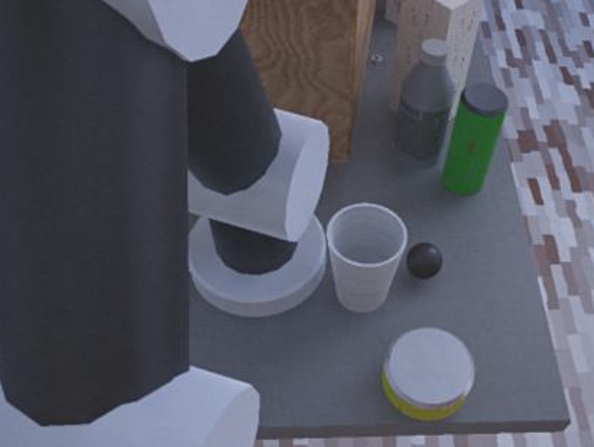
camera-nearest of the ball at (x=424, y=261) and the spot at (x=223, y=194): the spot at (x=223, y=194)
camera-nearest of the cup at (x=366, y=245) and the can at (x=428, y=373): the can
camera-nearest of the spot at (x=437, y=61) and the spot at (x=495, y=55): the spot at (x=437, y=61)
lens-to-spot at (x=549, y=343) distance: 58.8 centimeters
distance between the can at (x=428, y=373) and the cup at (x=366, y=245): 15.1 centimeters
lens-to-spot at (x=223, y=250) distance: 60.2 centimeters
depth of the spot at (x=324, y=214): 70.7 centimeters
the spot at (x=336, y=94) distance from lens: 67.7 centimeters
